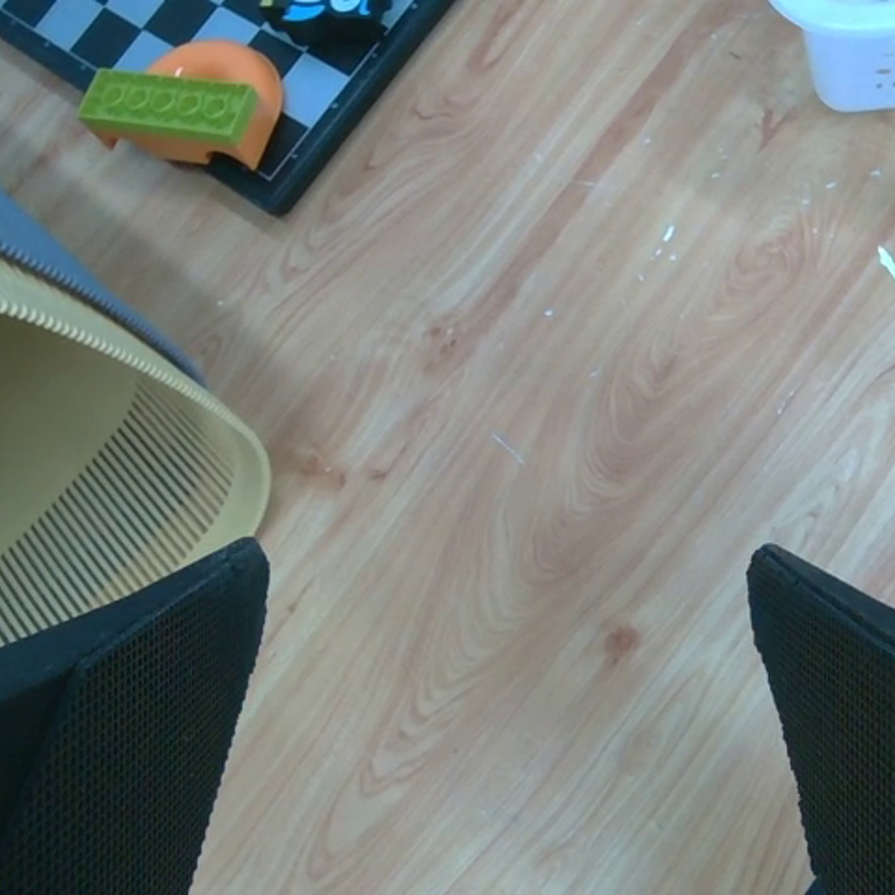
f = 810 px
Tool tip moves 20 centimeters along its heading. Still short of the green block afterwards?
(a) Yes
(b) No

(a)

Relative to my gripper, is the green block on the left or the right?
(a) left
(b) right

(a)

